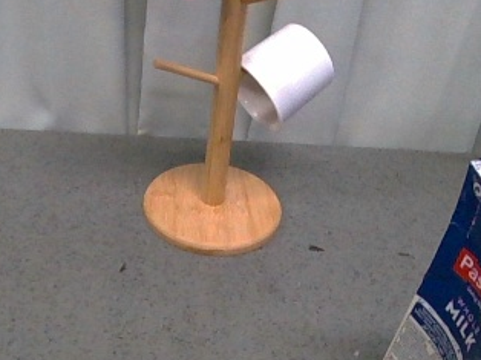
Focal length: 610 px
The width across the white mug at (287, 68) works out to 8 cm.
